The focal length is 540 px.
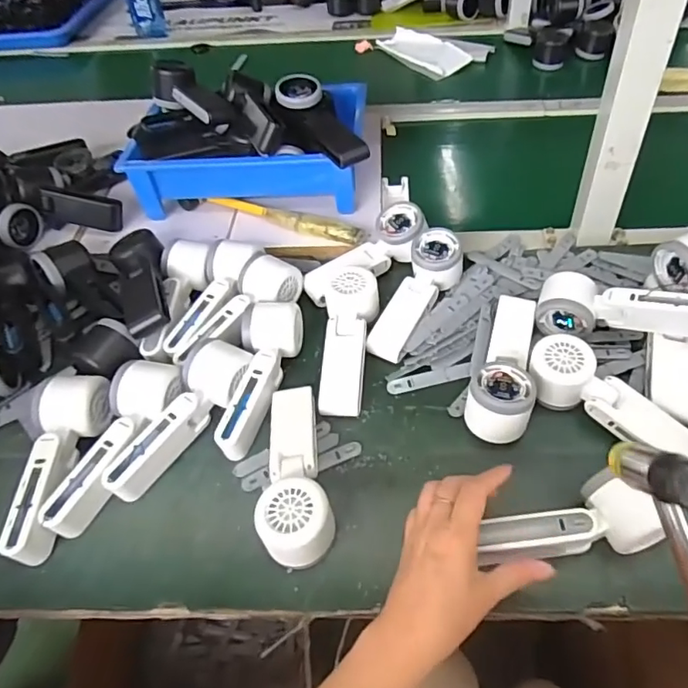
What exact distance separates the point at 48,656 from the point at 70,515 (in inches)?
31.18

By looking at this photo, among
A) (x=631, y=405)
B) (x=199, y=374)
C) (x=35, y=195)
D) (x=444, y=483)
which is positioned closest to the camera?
(x=444, y=483)

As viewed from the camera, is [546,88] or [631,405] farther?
[546,88]

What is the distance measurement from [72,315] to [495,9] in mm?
1029

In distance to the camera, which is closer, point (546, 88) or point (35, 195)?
point (35, 195)

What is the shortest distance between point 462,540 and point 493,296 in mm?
303

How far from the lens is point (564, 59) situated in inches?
38.27

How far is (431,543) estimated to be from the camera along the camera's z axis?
388mm

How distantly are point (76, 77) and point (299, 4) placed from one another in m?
0.540

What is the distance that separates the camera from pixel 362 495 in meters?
0.491

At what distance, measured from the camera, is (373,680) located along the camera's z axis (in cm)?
35.5

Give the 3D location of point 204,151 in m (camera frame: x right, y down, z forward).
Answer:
(-0.186, -0.259, 0.724)

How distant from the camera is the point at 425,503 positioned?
0.419 m

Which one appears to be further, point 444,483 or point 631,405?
point 631,405

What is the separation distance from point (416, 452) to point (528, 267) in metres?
0.268

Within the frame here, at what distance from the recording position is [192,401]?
52.9cm

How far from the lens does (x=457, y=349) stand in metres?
0.560

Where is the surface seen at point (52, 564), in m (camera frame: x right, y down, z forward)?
(-0.246, 0.186, 0.492)

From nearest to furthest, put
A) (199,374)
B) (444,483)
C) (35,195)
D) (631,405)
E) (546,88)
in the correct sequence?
(444,483) < (631,405) < (199,374) < (35,195) < (546,88)

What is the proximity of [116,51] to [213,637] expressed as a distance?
1.266 meters

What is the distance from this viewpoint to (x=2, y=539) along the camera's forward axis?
47.3 centimetres

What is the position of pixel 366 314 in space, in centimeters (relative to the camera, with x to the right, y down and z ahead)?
(2.5, -3.2, 58.4)

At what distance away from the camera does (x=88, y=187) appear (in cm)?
79.5
